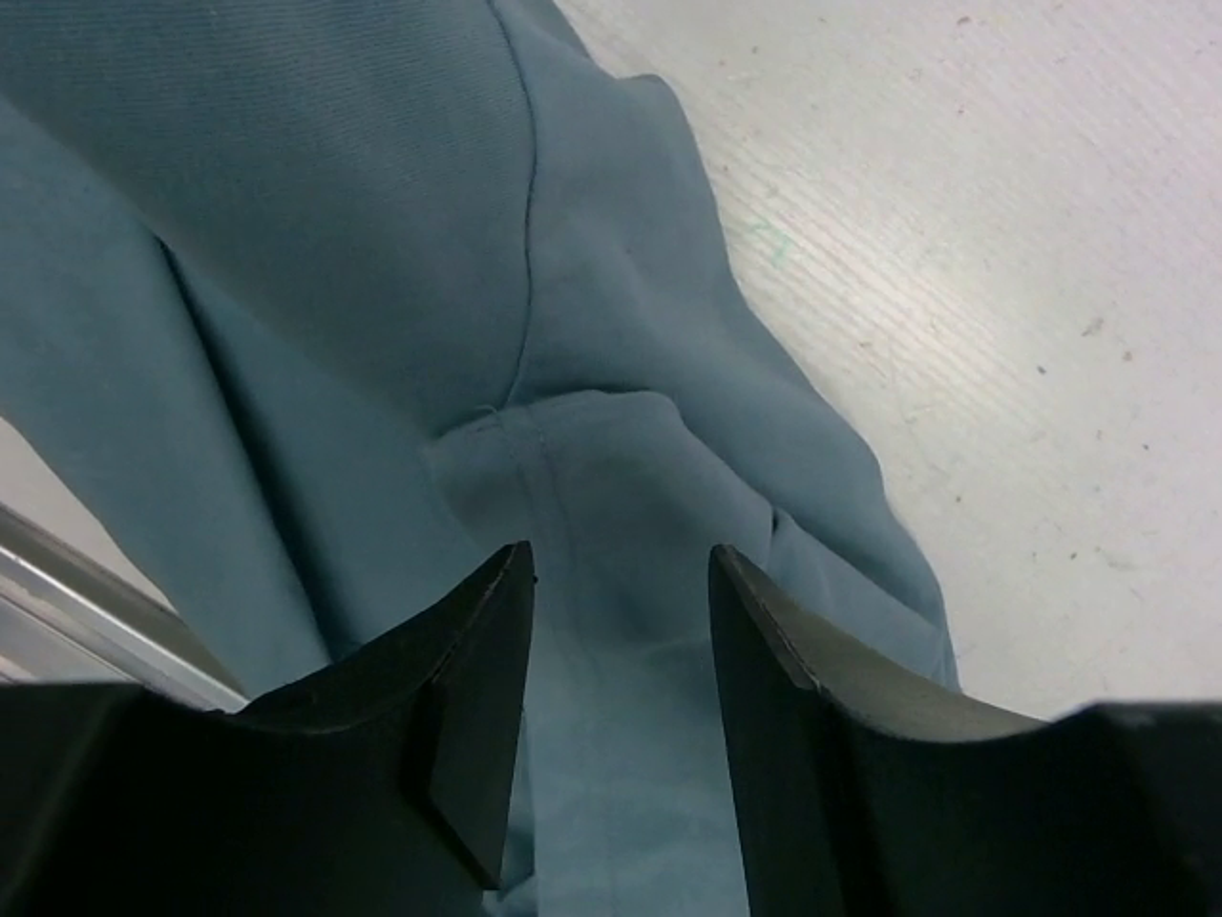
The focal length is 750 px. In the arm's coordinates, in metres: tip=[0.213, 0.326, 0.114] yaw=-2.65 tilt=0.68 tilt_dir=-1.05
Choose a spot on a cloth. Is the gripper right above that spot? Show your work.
Cloth: at (371, 300)
Where the gripper would land: (622, 532)
Error right in the image ~ -0.044 m
Error up in the image ~ 0.051 m
Image right, in the arm's axes = (cos(yaw), sin(yaw)) = (cos(-2.65), sin(-2.65)) = (-0.882, -0.472)
Image up, in the arm's axes = (-sin(yaw), cos(yaw)) = (0.472, -0.882)
Move = error right * image right + error up * image up = -0.044 * (-0.882, -0.472) + 0.051 * (0.472, -0.882) = (0.063, -0.024) m
Goal = tip + move = (0.213, 0.326) + (0.063, -0.024) = (0.276, 0.302) m
Length of the move = sqrt(0.063**2 + (-0.024)**2) = 0.067 m
Lined up (within 0.02 m)? 0.067 >= 0.02, so no
